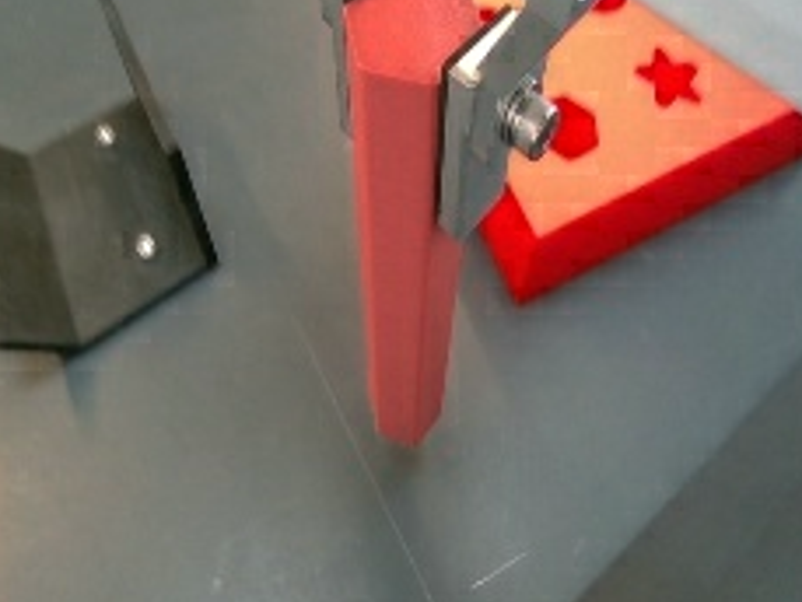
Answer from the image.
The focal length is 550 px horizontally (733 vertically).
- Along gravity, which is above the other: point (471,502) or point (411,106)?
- point (411,106)
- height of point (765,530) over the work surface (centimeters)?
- 3.6 cm
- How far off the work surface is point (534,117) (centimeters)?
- 18.2 cm
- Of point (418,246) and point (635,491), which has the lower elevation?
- point (635,491)
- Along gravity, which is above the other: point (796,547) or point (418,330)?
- point (418,330)
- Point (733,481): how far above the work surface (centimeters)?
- 1.9 cm
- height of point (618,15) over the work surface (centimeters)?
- 5.1 cm
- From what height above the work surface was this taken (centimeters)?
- 26.2 cm
